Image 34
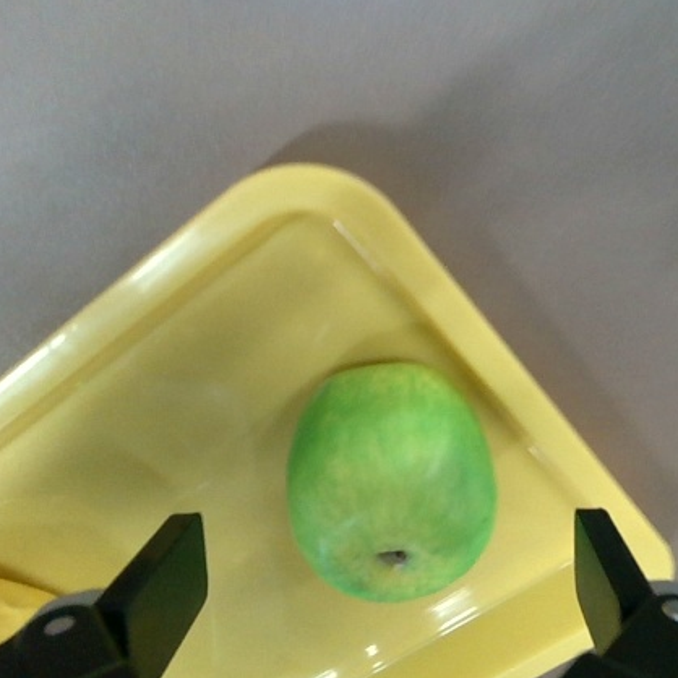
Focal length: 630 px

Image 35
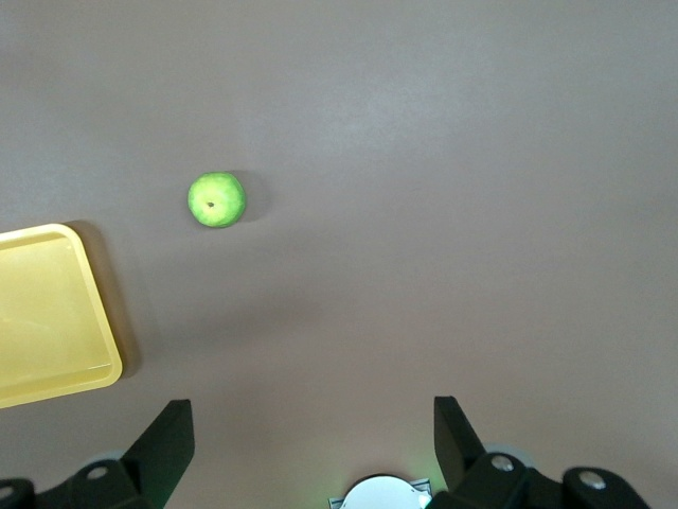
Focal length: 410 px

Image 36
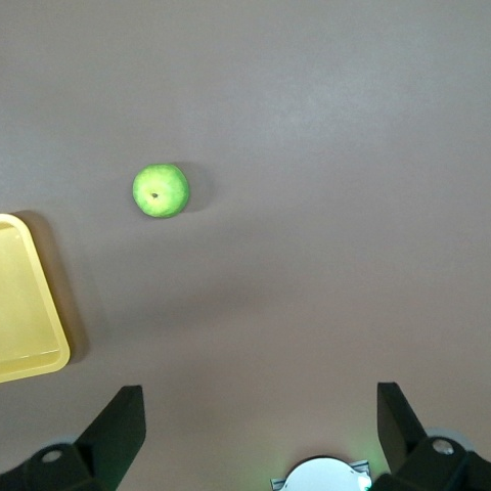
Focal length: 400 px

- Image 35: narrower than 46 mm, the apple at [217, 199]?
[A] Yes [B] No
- [B]
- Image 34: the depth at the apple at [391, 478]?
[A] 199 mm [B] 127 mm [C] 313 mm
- [A]
